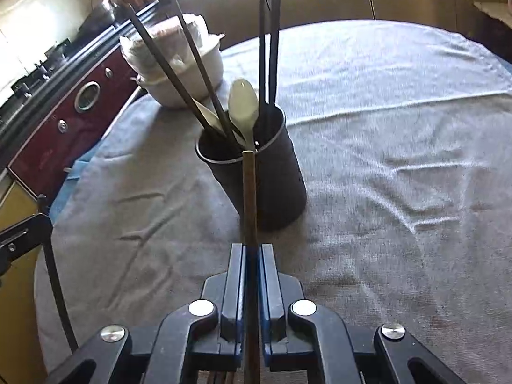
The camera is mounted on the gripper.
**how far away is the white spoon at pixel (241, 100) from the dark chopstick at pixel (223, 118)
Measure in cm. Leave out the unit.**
2.3

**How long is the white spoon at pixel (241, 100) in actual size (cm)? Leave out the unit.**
5.6

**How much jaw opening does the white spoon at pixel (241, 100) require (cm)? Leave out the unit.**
2.8

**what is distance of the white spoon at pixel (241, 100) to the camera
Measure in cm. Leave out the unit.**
26.1

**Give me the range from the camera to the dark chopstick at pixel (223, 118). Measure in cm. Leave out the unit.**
26.4

